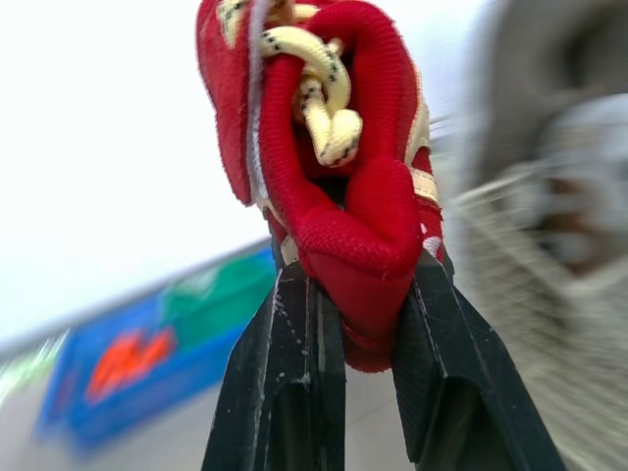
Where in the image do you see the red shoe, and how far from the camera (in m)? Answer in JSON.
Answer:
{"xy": [343, 147], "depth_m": 0.069}

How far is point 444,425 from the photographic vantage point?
0.201 feet

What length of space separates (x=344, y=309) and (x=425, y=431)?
2.4cm

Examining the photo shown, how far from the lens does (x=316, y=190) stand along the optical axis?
70mm

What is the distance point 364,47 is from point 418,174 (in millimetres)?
38

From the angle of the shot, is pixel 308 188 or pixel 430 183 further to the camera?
pixel 430 183

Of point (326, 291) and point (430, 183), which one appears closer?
point (326, 291)

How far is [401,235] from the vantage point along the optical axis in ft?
0.204

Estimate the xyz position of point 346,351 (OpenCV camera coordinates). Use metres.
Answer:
(0.006, 0.023, 0.077)

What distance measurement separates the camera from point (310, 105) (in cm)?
7.0

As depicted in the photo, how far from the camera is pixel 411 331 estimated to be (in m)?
0.065

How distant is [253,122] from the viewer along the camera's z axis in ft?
0.235

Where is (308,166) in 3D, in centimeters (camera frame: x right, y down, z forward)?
(-0.2, -1.4, 7.5)

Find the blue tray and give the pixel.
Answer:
(129,373)

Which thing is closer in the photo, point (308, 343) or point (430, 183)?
point (308, 343)

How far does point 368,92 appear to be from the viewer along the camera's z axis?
2.81 inches

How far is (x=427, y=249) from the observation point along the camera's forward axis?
8.9 cm

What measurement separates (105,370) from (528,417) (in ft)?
1.537
